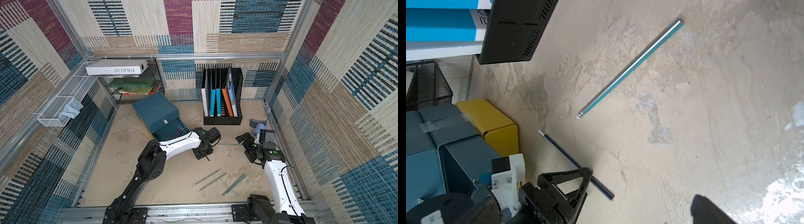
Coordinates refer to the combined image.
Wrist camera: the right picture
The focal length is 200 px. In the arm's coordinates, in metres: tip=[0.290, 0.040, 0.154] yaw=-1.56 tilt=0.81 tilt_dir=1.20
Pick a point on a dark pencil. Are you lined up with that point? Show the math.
Dark pencil: at (558, 147)
Where the gripper would land if lowered vertically: (699, 130)
Error right in the image ≈ -0.230 m
Error up in the image ≈ -0.091 m
Image right, in the arm's axes = (cos(yaw), sin(yaw)) = (cos(-1.56), sin(-1.56)) = (0.011, -1.000)
Image up, in the arm's axes = (-sin(yaw), cos(yaw)) = (1.000, 0.011)
Move = error right · image right + error up · image up = -0.230 · (0.011, -1.000) + (-0.091) · (1.000, 0.011) = (-0.094, 0.229) m
Target = tip + move = (0.290, 0.040) + (-0.094, 0.229) = (0.196, 0.269) m
Distance to move = √((-0.094)² + 0.229²) = 0.248 m
Lined up (within 0.02 m)? 0.248 ≥ 0.02, so no
